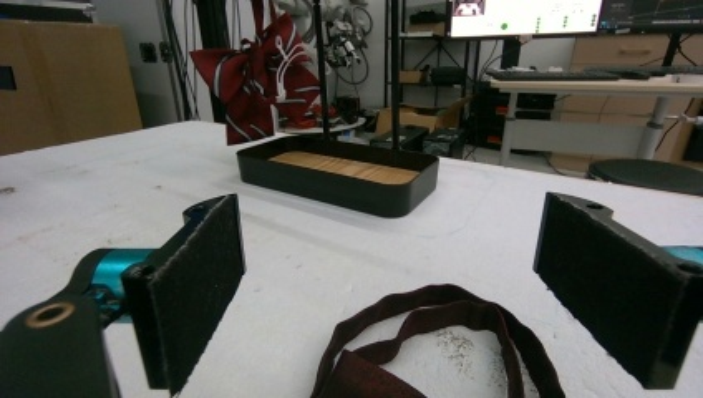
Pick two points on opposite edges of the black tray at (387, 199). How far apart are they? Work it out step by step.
Real size ≈ 19.6 cm
Opposite edges: (240, 161), (433, 189)
Apparent size = √((433 − 240)² + (189 − 161)²) = 195 px
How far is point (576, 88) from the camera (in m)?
1.221
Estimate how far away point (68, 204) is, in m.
0.337
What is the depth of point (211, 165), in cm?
44.5
